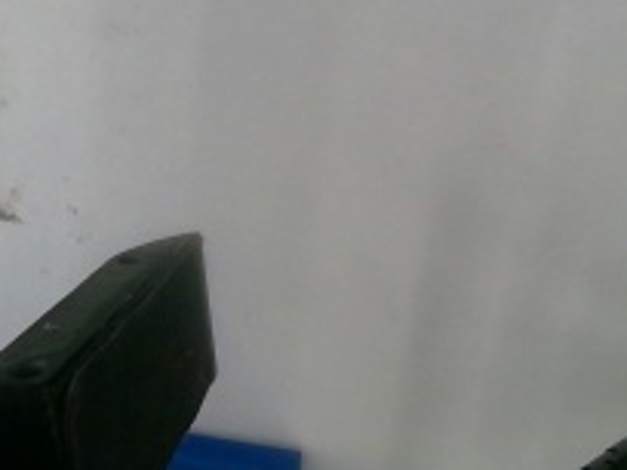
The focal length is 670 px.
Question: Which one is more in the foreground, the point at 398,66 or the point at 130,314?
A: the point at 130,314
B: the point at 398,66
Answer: A

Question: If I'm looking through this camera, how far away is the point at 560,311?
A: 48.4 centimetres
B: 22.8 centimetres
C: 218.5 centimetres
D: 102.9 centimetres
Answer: B

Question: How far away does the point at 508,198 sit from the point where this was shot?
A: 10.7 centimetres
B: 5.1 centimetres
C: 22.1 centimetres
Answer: C

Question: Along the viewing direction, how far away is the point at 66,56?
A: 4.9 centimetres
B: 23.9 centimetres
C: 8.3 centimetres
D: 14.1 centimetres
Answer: B

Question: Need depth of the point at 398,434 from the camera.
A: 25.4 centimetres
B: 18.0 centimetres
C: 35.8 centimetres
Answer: A

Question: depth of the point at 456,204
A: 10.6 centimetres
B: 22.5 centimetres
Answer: B

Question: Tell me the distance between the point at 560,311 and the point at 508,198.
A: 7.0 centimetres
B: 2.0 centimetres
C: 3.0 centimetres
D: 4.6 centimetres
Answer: D

